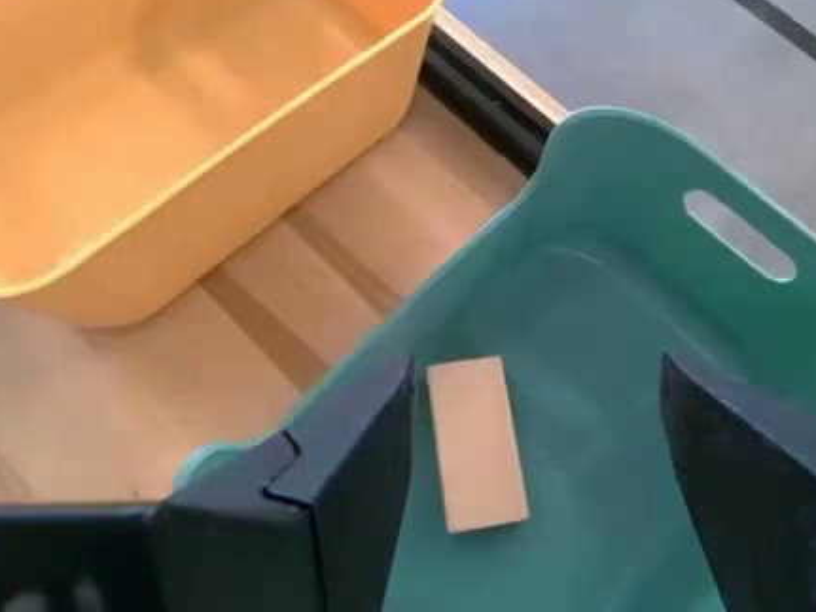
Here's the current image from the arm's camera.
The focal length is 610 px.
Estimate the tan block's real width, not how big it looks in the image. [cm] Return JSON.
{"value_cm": 2.9}

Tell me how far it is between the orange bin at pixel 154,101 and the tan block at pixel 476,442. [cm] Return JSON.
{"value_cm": 21.4}

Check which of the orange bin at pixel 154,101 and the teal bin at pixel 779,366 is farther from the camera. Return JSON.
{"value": "orange bin"}

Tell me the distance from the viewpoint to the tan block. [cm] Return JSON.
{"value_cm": 22.5}

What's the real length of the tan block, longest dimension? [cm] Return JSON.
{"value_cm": 6.0}

